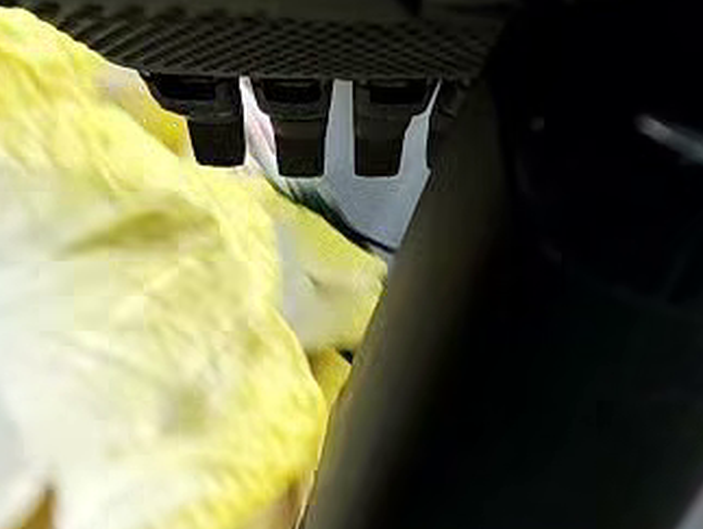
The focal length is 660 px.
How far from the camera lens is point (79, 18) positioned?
2.80 inches

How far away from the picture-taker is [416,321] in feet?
0.196

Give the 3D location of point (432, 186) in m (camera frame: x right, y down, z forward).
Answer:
(0.008, -0.007, 0.061)

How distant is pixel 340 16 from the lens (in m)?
0.067

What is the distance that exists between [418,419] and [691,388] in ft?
0.073

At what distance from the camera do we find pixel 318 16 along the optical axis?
67 millimetres

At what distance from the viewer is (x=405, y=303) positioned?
0.062m

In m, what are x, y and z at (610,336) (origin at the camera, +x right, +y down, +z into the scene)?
(0.020, 0.006, 0.051)

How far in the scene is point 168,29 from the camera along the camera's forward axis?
0.240ft

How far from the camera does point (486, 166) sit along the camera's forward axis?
5.2 centimetres

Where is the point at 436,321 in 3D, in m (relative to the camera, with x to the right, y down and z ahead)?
(0.007, 0.005, 0.057)

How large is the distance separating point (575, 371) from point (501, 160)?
18mm

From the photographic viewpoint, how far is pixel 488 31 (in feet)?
0.216

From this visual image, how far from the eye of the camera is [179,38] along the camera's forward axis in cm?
7.6
